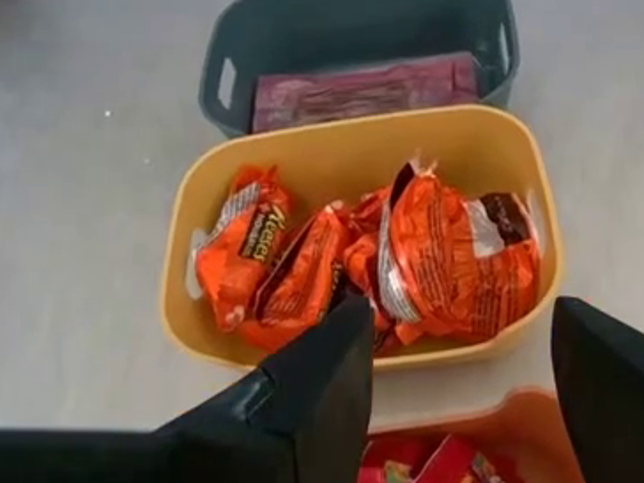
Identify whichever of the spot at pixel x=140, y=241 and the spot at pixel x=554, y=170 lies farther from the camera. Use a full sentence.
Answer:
Of the two, the spot at pixel x=140, y=241 and the spot at pixel x=554, y=170, the farther is the spot at pixel x=140, y=241.
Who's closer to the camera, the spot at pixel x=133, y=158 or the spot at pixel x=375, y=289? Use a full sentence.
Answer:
Of the two, the spot at pixel x=133, y=158 and the spot at pixel x=375, y=289, the one nearest the camera is the spot at pixel x=375, y=289.
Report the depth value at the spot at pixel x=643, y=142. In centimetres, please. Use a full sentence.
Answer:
The spot at pixel x=643, y=142 appears at a camera distance of 28.1 centimetres.
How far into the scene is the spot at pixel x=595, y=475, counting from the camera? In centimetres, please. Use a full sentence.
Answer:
The spot at pixel x=595, y=475 appears at a camera distance of 8.1 centimetres.
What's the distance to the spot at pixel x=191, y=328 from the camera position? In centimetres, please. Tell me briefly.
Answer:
The spot at pixel x=191, y=328 sits 23.1 centimetres from the camera.
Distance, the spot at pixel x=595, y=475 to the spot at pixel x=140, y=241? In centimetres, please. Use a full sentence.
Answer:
The real-world distance between the spot at pixel x=595, y=475 and the spot at pixel x=140, y=241 is approximately 28.8 centimetres.
